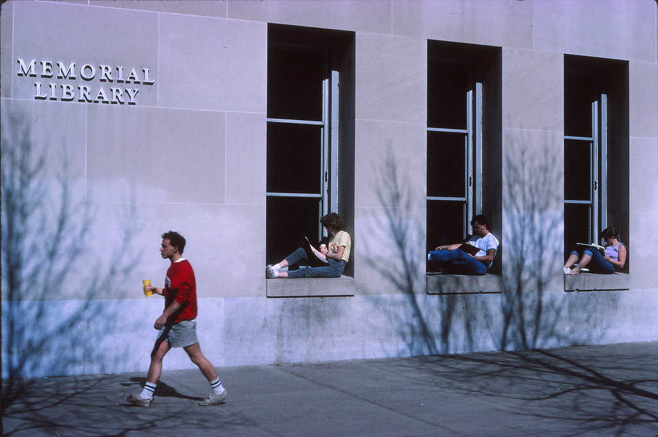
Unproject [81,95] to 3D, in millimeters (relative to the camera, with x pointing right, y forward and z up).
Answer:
(-2987, 8945, 1488)

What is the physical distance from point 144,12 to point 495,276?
6.19 m

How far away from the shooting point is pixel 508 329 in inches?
442

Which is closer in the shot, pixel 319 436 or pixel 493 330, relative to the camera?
pixel 319 436

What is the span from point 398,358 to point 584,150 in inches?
203

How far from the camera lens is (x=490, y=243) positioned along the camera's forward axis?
1101 cm

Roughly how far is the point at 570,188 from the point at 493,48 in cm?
309

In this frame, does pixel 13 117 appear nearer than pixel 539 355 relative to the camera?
Yes

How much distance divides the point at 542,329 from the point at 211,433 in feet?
22.1

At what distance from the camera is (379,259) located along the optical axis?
1040 centimetres

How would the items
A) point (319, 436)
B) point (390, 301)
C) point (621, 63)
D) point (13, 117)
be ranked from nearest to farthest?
point (319, 436) < point (13, 117) < point (390, 301) < point (621, 63)

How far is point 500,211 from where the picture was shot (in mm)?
11172

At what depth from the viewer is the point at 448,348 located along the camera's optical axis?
35.4 feet

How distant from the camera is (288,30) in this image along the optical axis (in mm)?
10211

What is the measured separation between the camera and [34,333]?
864 centimetres

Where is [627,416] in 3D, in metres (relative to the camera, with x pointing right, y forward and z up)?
(2.79, 6.92, -1.85)

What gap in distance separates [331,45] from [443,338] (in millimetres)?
4550

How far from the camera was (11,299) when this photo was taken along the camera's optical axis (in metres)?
8.57

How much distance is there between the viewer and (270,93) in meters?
10.8

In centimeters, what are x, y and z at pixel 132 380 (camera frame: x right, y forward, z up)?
(-230, 864, -189)

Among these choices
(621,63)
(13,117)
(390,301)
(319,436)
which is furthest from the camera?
(621,63)

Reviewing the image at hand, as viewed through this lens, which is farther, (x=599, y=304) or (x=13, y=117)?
(x=599, y=304)

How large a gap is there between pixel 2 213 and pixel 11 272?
0.69 m
